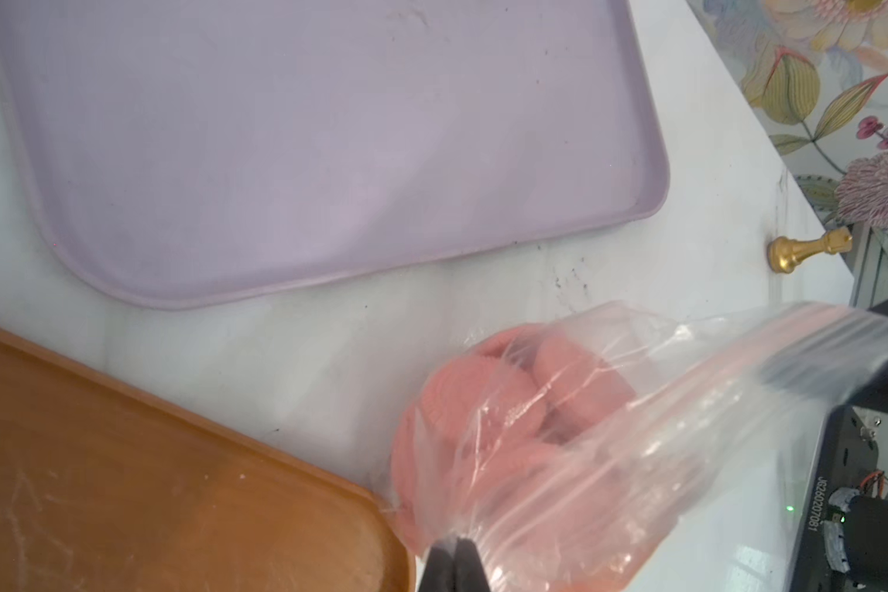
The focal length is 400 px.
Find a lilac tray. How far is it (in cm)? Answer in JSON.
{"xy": [252, 147], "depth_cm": 15.4}
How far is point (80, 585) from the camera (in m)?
0.121
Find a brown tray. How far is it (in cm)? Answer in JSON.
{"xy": [182, 566], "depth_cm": 13.2}
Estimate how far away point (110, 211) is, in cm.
13.2
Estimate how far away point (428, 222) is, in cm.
18.5
